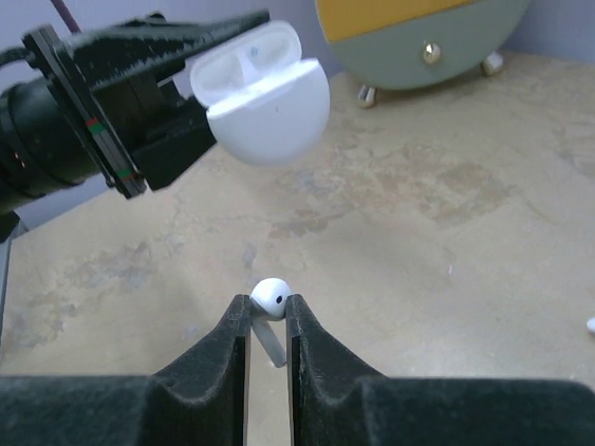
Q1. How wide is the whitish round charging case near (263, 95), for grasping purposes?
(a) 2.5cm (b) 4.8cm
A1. (b) 4.8cm

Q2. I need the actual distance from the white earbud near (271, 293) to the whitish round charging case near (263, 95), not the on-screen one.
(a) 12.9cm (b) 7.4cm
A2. (b) 7.4cm

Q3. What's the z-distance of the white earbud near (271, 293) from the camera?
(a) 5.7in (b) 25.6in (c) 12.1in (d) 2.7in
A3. (a) 5.7in

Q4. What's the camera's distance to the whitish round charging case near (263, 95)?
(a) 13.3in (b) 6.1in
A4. (b) 6.1in

